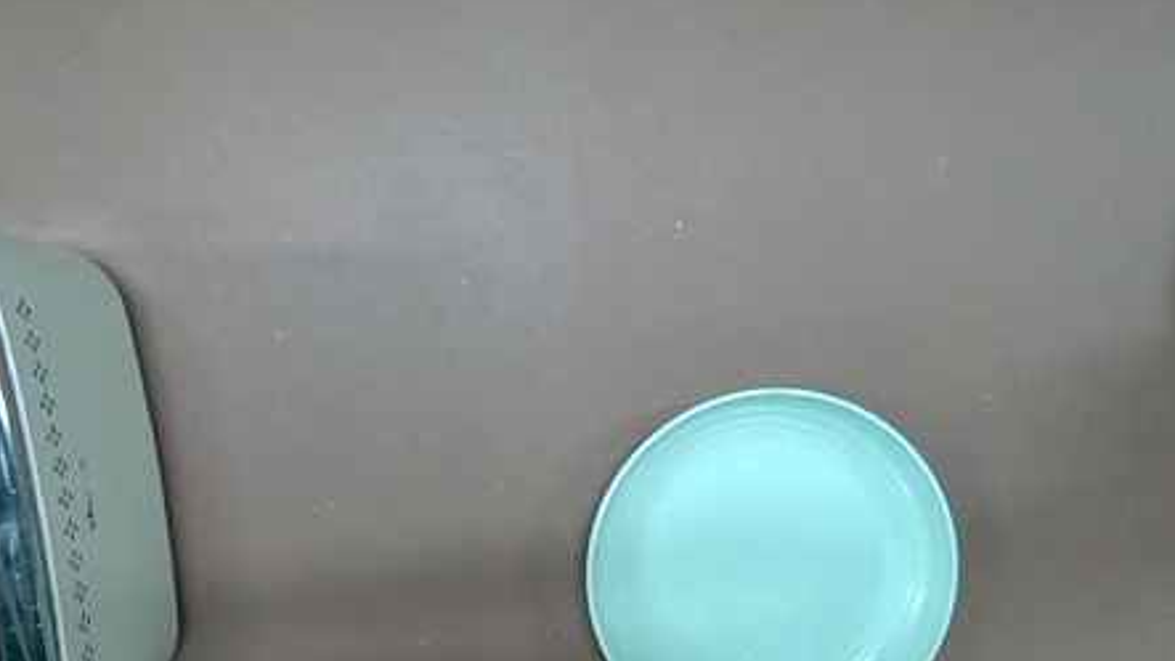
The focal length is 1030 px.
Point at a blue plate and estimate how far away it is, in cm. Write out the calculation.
Pixel: (773, 550)
Edge pixels: (587, 572), (956, 572)
Size in the image = 956 - 587 = 369 px
Real size: about 19.9 cm
Depth = focal length * real size / size in the image = 1030 * 19.9 / 369 = 55.5 cm
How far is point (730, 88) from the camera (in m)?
0.551
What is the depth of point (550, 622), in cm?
57.4
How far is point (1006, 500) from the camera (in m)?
0.565
